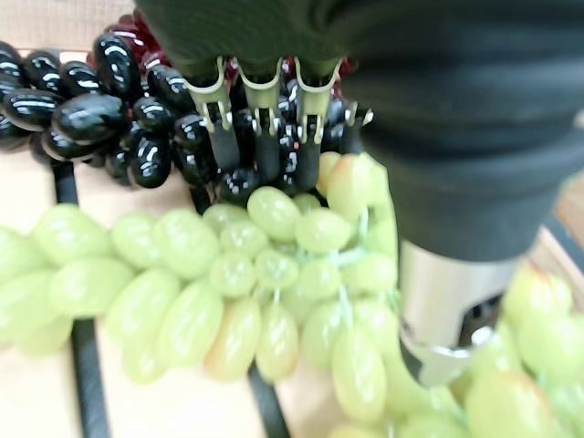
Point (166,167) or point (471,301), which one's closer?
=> Point (471,301).
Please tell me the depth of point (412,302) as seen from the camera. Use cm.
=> 7.1 cm.
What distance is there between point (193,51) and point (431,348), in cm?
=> 9.9 cm.
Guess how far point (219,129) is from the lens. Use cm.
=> 12.0 cm.
